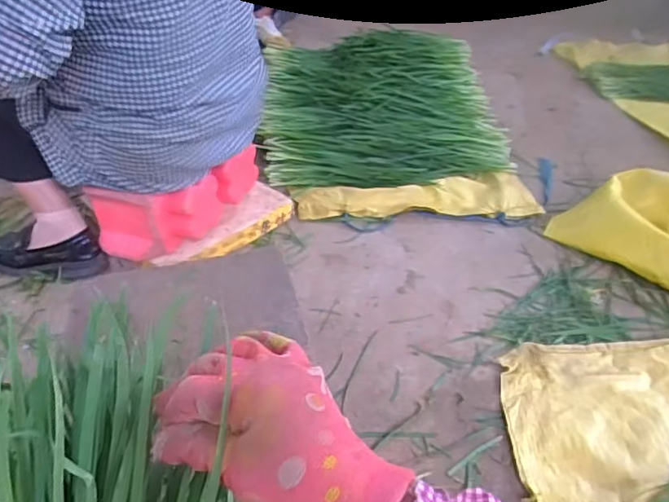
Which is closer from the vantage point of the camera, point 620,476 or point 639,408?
point 620,476

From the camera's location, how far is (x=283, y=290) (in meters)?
0.739

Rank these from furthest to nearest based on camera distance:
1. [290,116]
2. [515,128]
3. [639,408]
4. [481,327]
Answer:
[515,128], [290,116], [481,327], [639,408]

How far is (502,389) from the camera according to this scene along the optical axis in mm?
904

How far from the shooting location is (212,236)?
111.3cm

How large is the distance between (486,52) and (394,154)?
0.951m

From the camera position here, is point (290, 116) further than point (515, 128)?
No

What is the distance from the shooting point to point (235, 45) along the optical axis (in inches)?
36.98

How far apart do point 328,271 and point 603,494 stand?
1.896 ft

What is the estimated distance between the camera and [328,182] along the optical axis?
129.0 centimetres

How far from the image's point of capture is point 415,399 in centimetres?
87.9

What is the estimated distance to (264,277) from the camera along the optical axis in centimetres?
75.3

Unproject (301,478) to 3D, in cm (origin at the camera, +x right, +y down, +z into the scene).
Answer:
(-1.6, 10.9, 27.0)

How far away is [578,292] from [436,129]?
54.4 cm

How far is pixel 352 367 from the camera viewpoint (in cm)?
91.2

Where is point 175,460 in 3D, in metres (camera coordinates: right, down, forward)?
(-0.084, 0.111, 0.294)

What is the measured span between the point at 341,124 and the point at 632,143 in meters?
0.848

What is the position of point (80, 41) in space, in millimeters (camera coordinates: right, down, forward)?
(-355, -293, 769)

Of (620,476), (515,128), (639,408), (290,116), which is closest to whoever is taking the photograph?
(620,476)

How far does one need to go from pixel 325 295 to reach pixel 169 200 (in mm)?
335

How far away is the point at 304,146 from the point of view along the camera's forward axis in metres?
1.347

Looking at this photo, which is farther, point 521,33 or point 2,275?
point 521,33

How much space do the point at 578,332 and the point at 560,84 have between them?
3.410 ft
